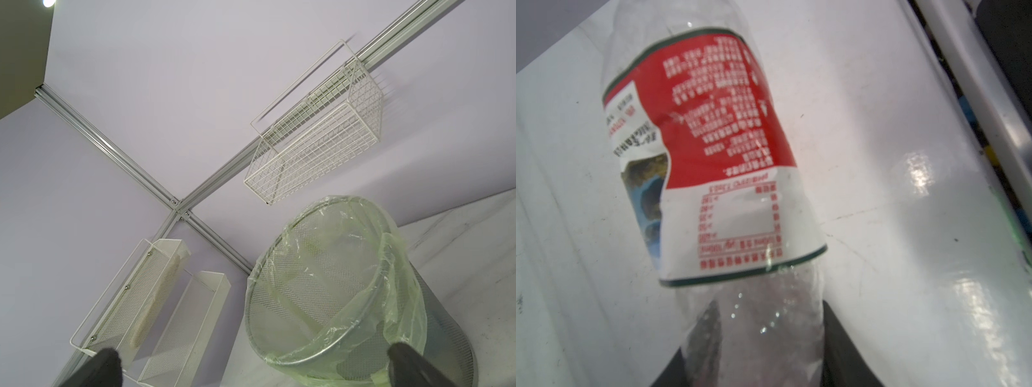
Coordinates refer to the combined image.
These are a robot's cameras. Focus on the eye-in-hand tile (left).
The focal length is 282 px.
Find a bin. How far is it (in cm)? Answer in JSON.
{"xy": [332, 294], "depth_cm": 56.4}
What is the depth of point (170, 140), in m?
0.82
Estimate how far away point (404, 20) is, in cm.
45.4
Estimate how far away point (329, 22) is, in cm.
49.8
